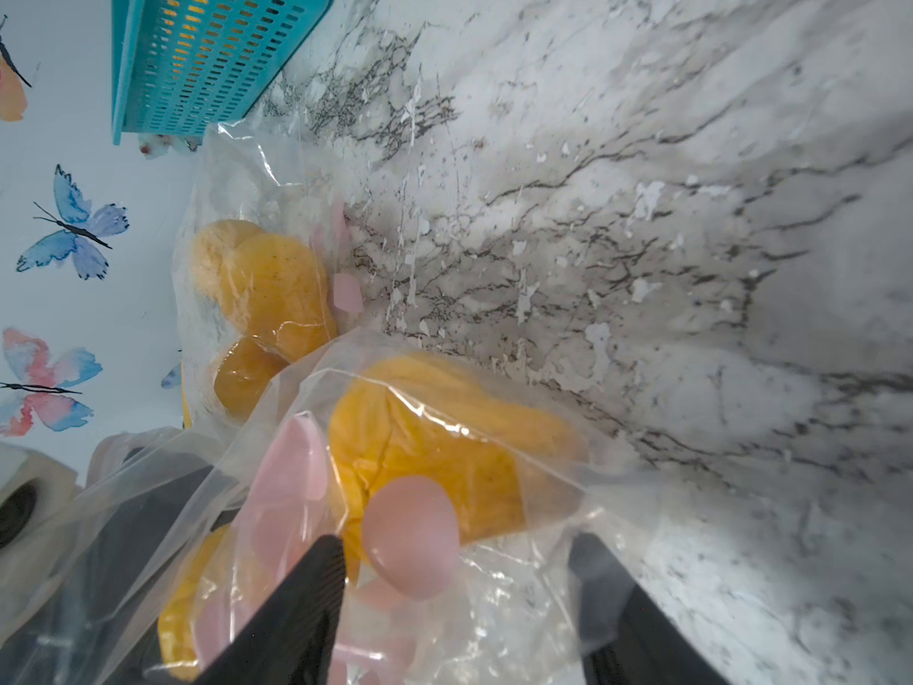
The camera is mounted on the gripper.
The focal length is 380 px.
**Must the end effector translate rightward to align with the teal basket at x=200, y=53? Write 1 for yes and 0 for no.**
0

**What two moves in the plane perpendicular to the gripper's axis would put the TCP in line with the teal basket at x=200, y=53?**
Left 18.5 centimeters and up 13.9 centimeters.

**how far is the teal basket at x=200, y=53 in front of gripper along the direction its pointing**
Roughly 28.0 centimeters.

